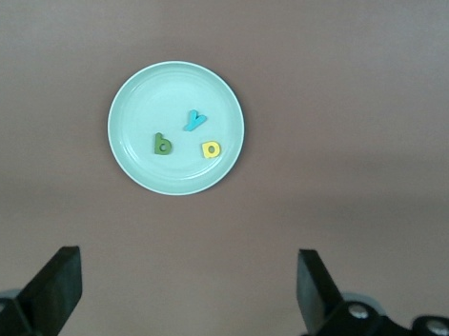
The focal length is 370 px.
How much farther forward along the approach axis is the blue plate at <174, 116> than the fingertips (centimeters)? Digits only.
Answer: 39.7
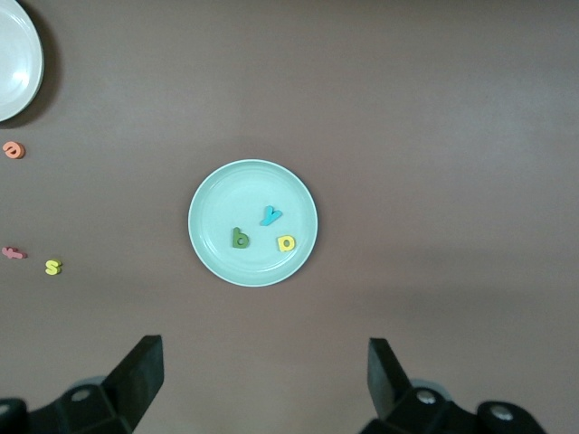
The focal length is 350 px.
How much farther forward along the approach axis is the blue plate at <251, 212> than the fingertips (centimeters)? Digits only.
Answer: 39.7
